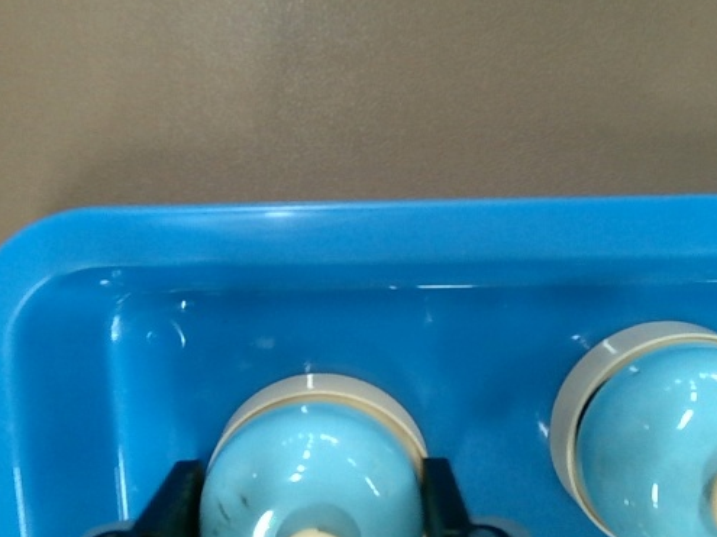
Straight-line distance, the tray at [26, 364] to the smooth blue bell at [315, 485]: 7.7 centimetres.
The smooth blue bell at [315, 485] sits 12.4 centimetres from the camera.
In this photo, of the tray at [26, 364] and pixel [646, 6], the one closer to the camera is the tray at [26, 364].
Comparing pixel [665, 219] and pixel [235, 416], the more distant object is pixel [235, 416].
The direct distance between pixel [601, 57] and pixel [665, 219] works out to 5.5 centimetres.
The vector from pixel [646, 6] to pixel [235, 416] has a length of 16.1 centimetres.
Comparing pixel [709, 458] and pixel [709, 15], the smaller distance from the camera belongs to pixel [709, 458].
